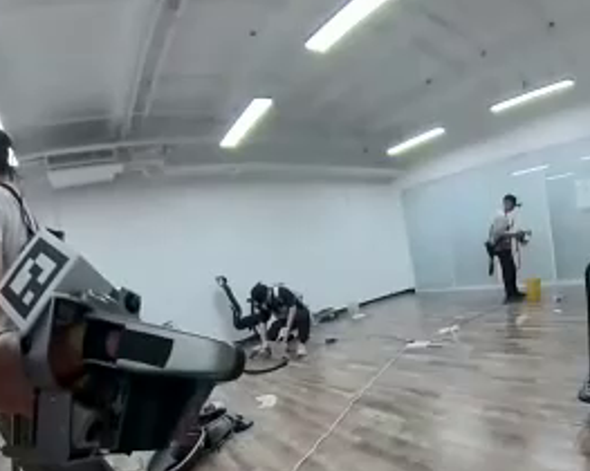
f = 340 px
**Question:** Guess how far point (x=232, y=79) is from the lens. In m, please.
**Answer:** Roughly 4.521 metres from the viewpoint.

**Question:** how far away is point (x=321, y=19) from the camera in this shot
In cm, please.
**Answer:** Looks like 365.5 centimetres.

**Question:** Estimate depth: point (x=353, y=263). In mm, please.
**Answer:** I'd say 6311 millimetres.

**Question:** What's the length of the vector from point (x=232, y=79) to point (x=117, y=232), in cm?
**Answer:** I get 257.6 centimetres.

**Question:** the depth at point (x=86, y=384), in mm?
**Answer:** It's about 212 millimetres away.

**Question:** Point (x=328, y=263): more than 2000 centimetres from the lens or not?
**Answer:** no

